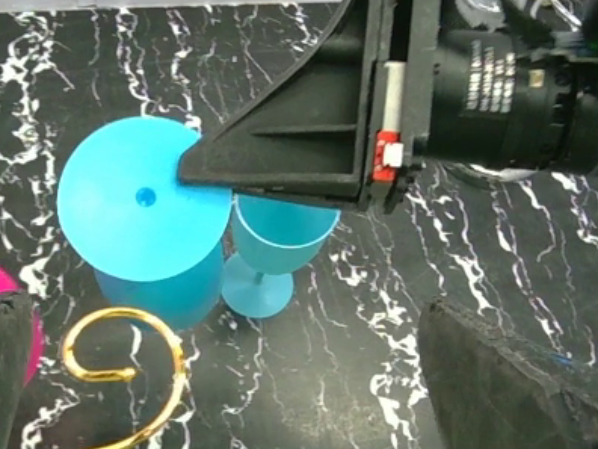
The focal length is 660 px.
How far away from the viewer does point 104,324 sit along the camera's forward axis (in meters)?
0.60

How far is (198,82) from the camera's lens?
0.75m

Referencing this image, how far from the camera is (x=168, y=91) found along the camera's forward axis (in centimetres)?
73.9

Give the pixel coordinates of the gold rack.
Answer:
(177, 374)

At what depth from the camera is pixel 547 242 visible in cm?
75.2

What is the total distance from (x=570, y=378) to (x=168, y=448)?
517 millimetres

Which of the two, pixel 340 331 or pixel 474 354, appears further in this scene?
pixel 340 331

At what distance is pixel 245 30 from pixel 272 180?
1.906 ft

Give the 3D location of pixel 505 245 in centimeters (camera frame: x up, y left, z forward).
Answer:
(-2.3, -22.2, 73.8)

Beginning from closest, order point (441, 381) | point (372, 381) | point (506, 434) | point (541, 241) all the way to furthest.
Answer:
point (506, 434), point (441, 381), point (372, 381), point (541, 241)

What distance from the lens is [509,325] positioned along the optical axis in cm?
69.2

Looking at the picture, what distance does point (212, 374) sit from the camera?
0.60 m

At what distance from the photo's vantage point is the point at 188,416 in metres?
0.58

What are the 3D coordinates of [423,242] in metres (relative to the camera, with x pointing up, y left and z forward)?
(-0.020, -0.131, 0.717)

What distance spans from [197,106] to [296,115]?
0.47m

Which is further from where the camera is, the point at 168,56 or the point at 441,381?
the point at 168,56

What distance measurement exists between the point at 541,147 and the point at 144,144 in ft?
0.55

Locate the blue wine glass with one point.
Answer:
(145, 219)

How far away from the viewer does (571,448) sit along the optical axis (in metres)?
0.09
